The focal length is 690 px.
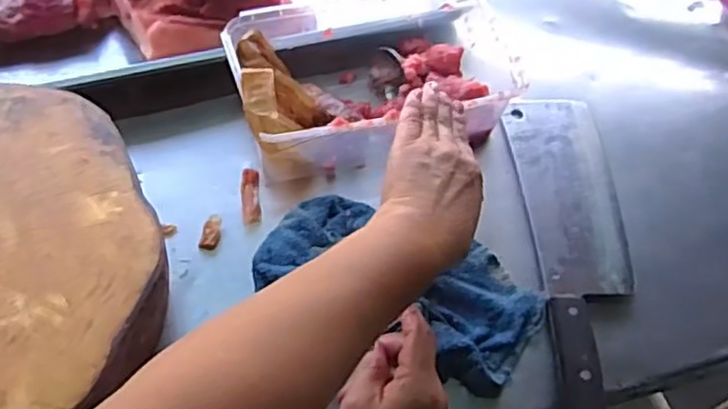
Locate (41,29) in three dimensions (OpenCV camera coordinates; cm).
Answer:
(-32.8, -17.9, 68.8)

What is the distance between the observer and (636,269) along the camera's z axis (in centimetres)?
61.1

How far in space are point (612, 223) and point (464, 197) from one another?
7.82 inches

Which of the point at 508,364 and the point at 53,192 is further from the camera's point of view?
the point at 508,364

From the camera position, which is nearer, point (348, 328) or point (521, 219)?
point (348, 328)

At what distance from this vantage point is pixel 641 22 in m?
0.82

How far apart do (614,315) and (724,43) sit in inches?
16.05

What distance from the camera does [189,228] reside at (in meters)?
0.60

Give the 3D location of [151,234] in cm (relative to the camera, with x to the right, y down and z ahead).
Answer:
(-15.2, 2.1, 48.7)

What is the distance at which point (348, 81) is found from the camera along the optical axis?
708 mm

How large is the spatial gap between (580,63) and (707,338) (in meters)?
0.31

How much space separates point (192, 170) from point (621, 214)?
394 millimetres

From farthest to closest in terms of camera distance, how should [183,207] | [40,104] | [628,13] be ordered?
[628,13] → [183,207] → [40,104]

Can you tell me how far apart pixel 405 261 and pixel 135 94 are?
1.219ft

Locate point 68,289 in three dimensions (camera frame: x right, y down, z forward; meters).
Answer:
(-0.198, 0.057, 0.455)

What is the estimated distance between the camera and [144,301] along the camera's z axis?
0.46m

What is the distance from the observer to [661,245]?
63.1 cm

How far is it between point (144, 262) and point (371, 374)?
176 millimetres

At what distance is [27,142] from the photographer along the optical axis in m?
0.52

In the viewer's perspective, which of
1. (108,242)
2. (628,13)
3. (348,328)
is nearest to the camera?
(348,328)

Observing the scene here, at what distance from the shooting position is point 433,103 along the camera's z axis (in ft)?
1.85

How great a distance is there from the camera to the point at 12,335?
1.417ft

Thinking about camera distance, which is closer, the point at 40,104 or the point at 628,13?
the point at 40,104
